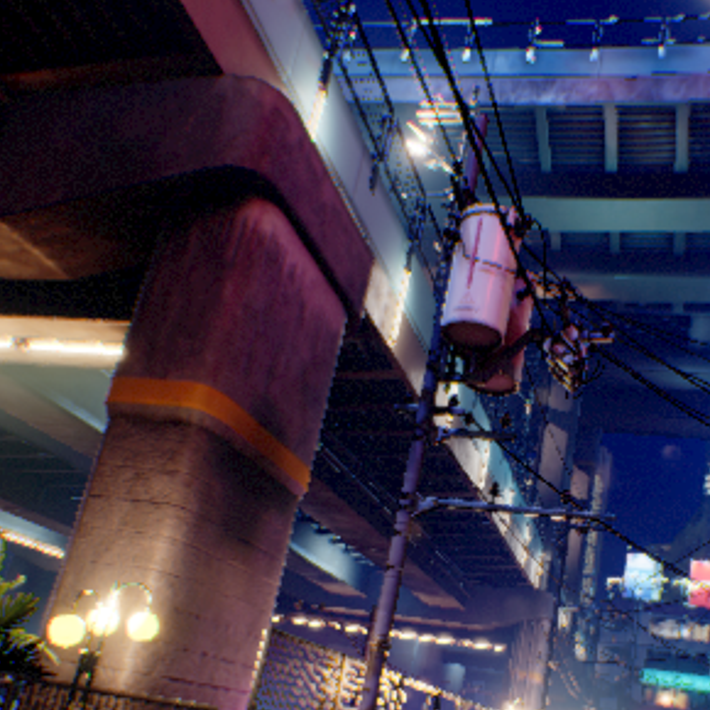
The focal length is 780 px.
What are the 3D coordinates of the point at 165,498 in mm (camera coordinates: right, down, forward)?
(-2200, 1750, 9659)

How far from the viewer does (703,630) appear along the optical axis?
62.5 meters

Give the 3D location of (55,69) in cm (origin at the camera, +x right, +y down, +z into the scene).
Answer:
(-387, -365, 1237)

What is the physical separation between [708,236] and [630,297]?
4.67m

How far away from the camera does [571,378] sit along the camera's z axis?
31.7ft

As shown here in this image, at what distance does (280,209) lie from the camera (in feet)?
38.0

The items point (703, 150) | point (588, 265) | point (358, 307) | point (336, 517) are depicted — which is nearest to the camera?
point (358, 307)

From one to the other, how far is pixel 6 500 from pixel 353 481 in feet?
59.0

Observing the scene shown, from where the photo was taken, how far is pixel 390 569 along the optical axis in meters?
9.12

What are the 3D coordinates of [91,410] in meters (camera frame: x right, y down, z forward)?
(-6.82, 1.67, 22.49)

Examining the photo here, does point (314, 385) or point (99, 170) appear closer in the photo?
point (99, 170)

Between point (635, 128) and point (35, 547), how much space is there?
132ft

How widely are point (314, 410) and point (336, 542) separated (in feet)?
81.8

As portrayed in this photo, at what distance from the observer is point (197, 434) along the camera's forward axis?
32.9ft

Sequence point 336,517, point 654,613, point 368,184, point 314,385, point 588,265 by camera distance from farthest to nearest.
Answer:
point 654,613 > point 588,265 > point 336,517 > point 368,184 > point 314,385

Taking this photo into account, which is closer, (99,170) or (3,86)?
(99,170)

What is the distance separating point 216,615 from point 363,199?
29.0 ft

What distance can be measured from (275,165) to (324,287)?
2151 mm

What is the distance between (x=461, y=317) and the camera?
9.39m

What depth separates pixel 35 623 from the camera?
48.8 meters

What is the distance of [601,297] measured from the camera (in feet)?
126

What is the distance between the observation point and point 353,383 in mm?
20500

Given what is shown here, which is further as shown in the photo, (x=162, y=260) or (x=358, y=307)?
(x=358, y=307)
